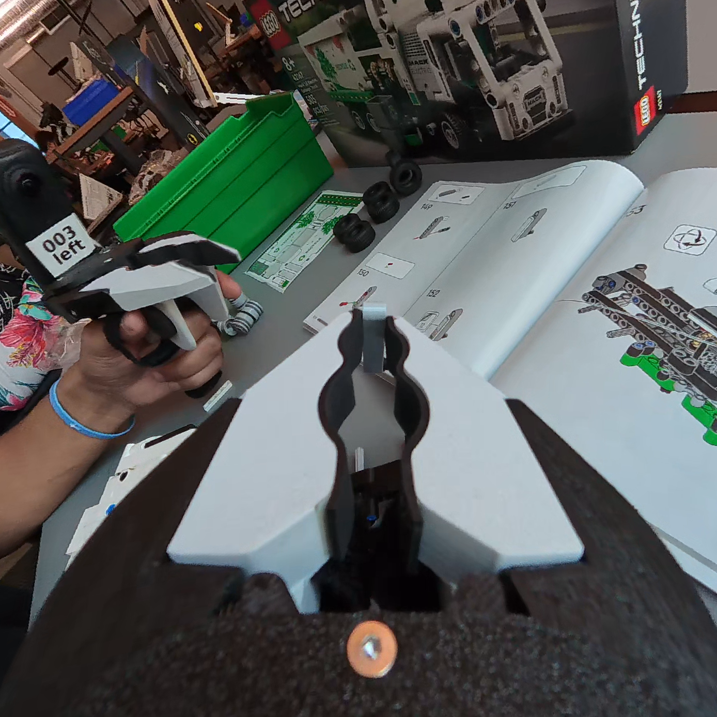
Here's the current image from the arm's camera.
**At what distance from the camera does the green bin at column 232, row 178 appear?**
19.4 inches

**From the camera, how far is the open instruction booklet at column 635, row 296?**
7.3 inches

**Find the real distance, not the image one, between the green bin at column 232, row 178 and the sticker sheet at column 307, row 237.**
4.5 inches

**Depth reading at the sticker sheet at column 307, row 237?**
18.8 inches

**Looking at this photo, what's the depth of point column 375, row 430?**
9.8 inches

